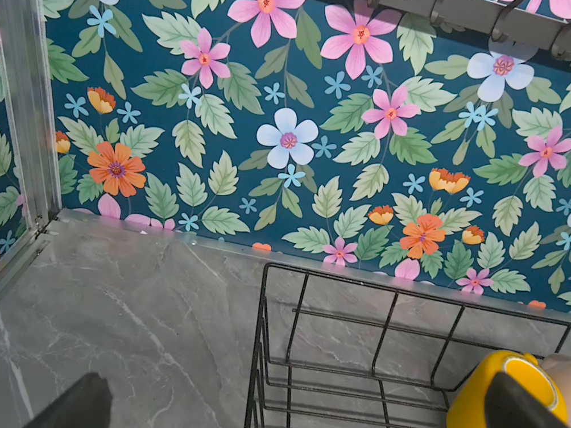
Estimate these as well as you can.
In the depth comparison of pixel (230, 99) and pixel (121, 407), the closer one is pixel (121, 407).
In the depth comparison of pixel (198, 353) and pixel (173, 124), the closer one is pixel (198, 353).
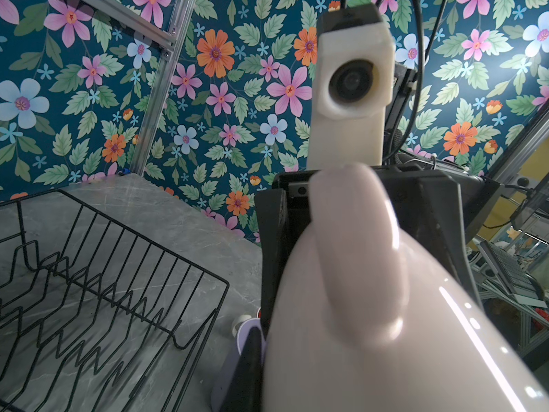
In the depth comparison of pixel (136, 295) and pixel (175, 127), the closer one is pixel (136, 295).
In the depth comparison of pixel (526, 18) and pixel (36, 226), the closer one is pixel (36, 226).
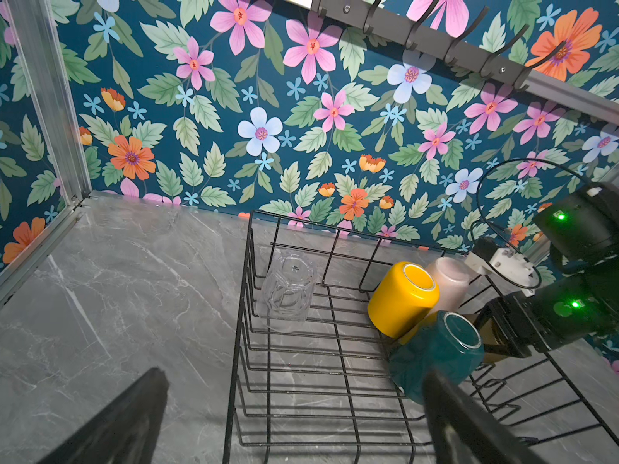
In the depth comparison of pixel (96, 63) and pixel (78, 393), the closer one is pixel (78, 393).
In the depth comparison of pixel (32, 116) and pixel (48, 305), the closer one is pixel (48, 305).
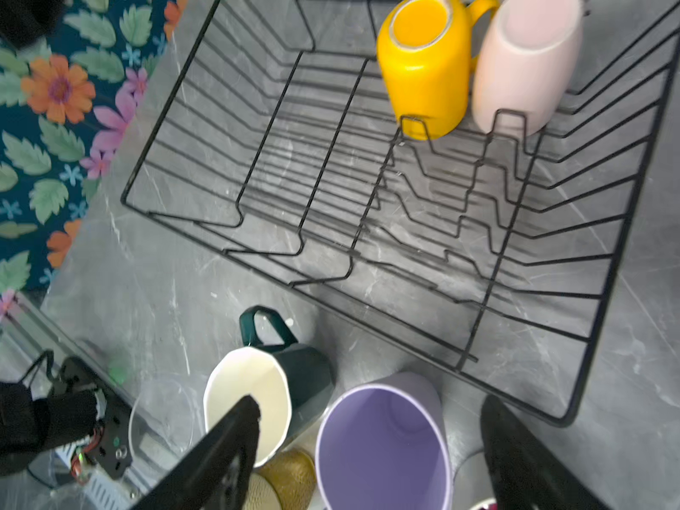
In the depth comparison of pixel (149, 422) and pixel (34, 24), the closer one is pixel (34, 24).
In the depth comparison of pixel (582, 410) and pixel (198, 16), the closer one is pixel (582, 410).
